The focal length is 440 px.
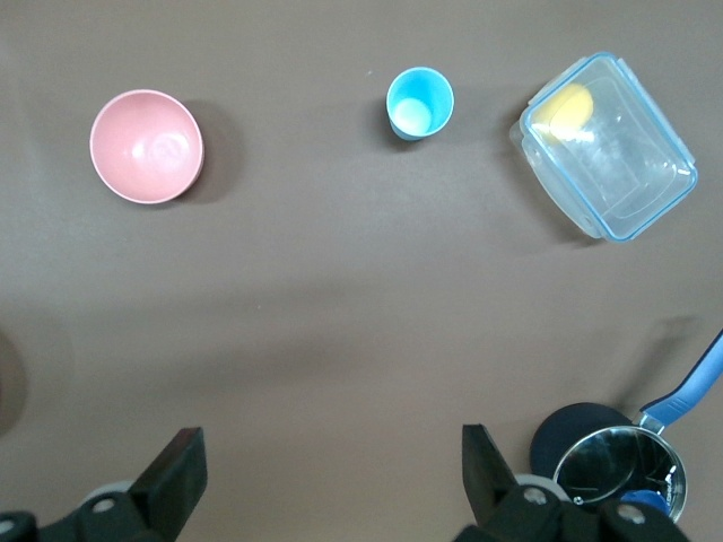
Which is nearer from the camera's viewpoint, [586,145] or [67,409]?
[586,145]

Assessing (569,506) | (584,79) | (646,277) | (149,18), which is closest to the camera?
(569,506)

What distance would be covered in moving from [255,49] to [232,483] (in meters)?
0.609

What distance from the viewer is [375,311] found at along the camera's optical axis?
0.609m

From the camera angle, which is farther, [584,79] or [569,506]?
[584,79]

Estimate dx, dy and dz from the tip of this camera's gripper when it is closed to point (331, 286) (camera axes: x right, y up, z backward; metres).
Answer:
(-0.034, 0.041, -0.441)

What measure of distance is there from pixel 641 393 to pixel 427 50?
57.1 cm

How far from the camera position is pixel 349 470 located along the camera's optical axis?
2.071 ft

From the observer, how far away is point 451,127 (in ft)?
1.935

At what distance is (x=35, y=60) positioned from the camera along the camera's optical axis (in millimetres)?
573

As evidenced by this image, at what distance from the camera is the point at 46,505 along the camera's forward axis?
0.630 m

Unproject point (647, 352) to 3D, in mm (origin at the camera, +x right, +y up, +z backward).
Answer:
(407, -115, -622)

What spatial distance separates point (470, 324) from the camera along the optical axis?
24.18 inches

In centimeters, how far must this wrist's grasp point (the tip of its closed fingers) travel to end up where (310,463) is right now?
51.8

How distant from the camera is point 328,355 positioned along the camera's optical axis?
61.3cm

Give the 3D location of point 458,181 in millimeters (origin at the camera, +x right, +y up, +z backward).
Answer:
(128, 125, -596)

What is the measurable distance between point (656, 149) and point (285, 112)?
475 millimetres

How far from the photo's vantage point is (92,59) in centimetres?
57.4

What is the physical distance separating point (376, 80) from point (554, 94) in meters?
0.224

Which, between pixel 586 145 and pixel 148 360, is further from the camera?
pixel 148 360

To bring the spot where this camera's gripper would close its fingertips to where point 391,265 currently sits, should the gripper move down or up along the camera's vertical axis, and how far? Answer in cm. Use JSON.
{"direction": "up", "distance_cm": 6.9}

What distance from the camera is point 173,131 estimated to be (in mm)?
569

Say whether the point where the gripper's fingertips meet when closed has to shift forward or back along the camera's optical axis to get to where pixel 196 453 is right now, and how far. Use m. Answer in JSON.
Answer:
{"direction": "back", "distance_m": 0.022}

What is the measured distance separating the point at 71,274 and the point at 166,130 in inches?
9.52

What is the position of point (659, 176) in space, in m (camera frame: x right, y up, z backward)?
(0.368, 0.120, -0.540)

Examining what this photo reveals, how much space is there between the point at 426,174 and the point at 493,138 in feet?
0.337

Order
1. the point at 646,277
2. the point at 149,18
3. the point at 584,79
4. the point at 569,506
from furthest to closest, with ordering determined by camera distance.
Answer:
the point at 646,277 → the point at 149,18 → the point at 584,79 → the point at 569,506
